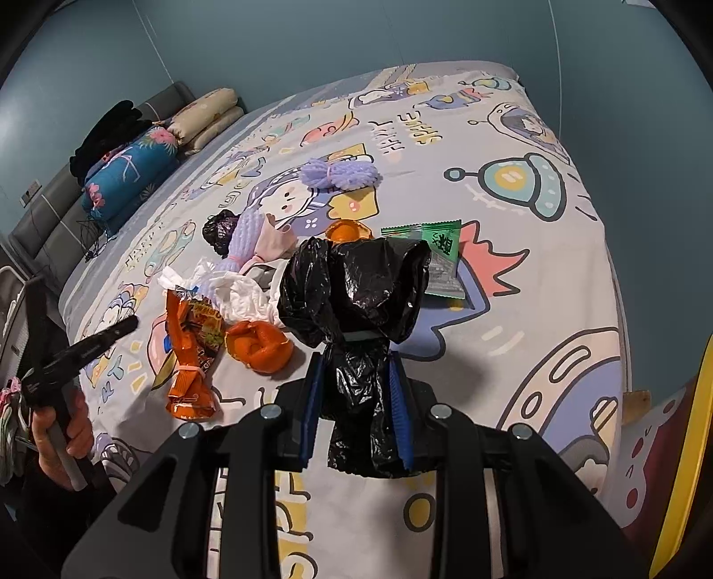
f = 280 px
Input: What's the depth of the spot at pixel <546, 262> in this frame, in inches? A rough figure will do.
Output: Estimated at 8 inches.
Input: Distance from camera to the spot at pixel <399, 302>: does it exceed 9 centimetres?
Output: yes
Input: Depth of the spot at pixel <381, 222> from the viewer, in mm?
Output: Somewhere near 320 millimetres.
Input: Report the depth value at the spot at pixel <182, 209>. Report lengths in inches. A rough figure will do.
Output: About 26 inches.
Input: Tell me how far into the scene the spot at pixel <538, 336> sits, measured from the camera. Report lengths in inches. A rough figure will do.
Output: It's 7 inches away.
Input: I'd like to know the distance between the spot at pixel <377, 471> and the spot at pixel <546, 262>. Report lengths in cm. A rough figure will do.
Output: Looks like 23 centimetres.
